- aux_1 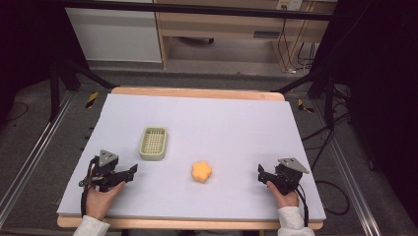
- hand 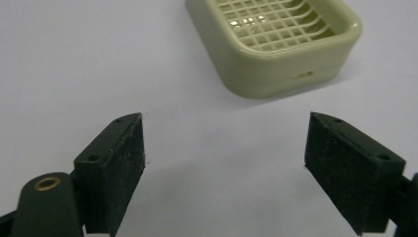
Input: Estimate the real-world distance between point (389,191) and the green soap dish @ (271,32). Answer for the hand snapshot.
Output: 123 millimeters.
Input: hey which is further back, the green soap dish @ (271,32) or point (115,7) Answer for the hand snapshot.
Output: Point (115,7).
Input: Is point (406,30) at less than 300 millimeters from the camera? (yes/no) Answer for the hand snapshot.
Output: Yes.
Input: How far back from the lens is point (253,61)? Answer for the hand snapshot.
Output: 136 millimeters.
